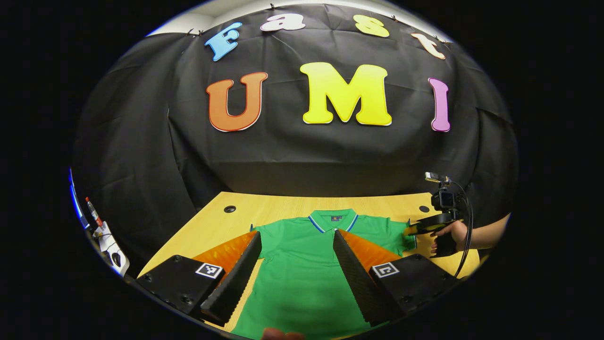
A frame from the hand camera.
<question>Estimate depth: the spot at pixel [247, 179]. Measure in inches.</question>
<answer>roughly 24.6 in</answer>
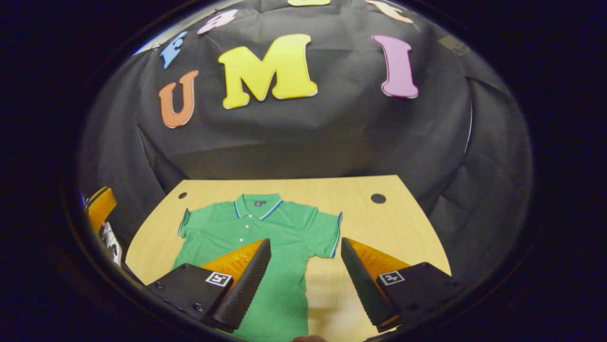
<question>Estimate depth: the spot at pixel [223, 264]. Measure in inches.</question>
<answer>roughly 3.2 in</answer>
